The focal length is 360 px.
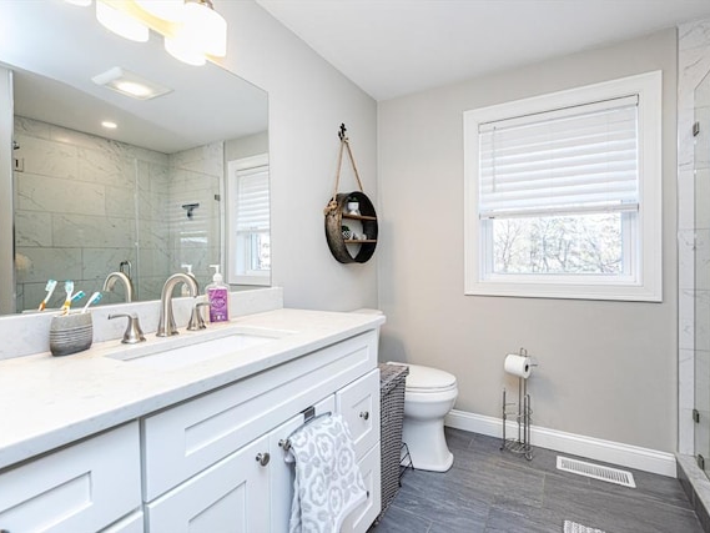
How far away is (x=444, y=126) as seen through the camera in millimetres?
2445

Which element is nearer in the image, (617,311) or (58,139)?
(58,139)

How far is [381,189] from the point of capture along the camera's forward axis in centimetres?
271

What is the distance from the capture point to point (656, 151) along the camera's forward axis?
1864 mm

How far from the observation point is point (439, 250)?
8.12ft

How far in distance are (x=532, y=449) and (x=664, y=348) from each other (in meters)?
0.92

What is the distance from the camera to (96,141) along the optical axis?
3.72 feet

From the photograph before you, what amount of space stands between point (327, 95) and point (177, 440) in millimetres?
2018

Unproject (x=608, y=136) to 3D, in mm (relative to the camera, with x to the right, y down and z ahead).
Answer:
(1441, -738, 2003)

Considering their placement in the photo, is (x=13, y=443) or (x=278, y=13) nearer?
(x=13, y=443)

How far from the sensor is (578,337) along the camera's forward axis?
2.07 metres

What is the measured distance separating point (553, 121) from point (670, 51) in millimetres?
598

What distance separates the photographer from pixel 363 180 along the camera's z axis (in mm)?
2558

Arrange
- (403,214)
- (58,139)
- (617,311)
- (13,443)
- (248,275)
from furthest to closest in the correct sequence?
(403,214), (617,311), (248,275), (58,139), (13,443)

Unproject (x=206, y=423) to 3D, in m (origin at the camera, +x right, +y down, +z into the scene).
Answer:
(-0.31, 0.33, 0.77)

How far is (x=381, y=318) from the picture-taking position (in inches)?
57.3

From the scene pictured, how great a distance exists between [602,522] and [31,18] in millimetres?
2708

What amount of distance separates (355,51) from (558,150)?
1.34 meters

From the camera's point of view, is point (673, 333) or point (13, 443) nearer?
point (13, 443)

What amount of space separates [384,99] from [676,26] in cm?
167

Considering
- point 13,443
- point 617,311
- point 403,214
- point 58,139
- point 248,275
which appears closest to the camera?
point 13,443

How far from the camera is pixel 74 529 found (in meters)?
0.56

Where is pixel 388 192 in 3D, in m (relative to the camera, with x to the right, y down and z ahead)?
(0.25, -0.55, 2.67)
